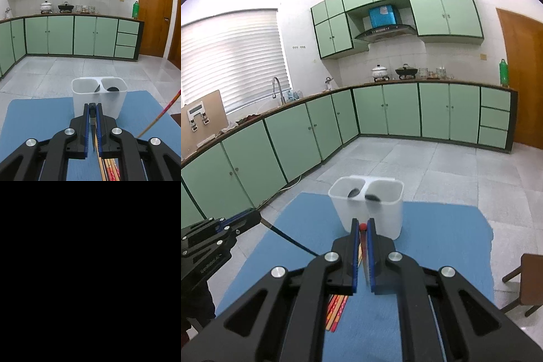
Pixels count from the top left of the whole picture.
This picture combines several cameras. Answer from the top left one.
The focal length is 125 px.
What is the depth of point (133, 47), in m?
2.104
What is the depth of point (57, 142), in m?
0.064
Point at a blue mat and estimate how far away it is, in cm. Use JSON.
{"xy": [43, 119], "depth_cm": 35.8}
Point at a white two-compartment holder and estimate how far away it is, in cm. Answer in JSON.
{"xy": [99, 99], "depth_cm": 31.3}
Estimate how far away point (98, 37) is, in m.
2.035
